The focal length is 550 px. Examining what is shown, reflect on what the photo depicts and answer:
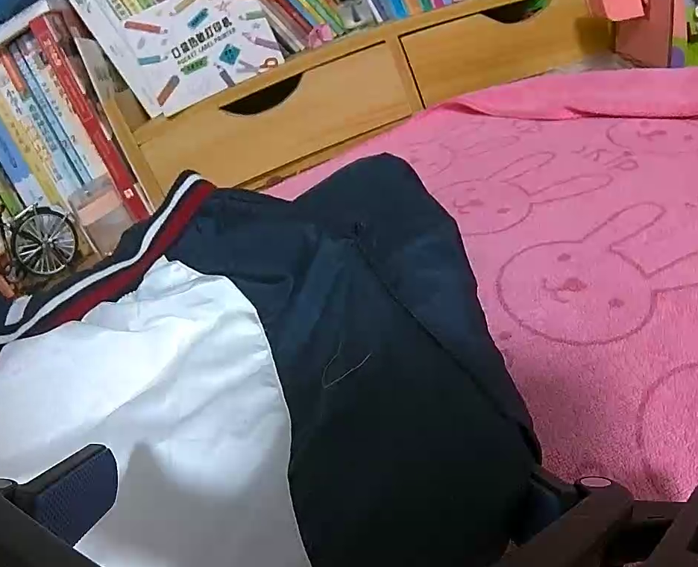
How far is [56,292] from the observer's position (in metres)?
0.311

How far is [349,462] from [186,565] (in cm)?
5.2

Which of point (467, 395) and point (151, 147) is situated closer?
point (467, 395)

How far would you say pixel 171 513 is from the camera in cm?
14.6

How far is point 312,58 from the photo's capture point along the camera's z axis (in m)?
0.440

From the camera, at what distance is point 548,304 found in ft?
0.684

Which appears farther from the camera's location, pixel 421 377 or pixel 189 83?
pixel 189 83

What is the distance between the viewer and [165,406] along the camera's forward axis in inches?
7.37

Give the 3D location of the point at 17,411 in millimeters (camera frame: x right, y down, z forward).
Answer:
(-148, 56, 216)

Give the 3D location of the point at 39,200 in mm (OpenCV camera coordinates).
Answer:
(-297, -85, 483)

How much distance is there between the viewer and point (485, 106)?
1.382 ft

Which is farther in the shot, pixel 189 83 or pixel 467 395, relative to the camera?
pixel 189 83

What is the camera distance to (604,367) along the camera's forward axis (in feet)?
0.556

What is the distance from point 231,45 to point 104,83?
117 millimetres

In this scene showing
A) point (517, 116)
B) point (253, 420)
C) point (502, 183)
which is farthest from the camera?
point (517, 116)

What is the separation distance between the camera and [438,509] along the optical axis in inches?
4.63

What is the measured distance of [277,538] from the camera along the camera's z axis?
0.129 m

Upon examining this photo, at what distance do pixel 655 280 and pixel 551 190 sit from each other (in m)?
0.103

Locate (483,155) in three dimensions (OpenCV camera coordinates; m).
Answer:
(0.089, -0.084, 0.356)

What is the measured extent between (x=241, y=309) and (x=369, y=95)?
0.985 ft

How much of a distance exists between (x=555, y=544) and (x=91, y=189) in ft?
1.598

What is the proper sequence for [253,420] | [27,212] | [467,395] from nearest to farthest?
[467,395], [253,420], [27,212]

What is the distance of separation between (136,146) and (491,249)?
327 mm
